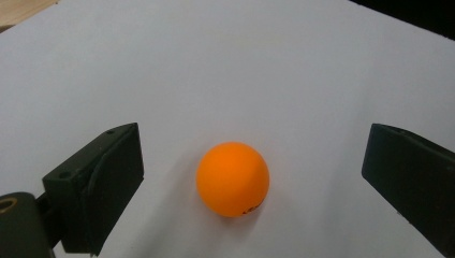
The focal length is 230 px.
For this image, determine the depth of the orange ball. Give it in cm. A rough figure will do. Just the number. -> 11
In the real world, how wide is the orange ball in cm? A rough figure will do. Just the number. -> 4
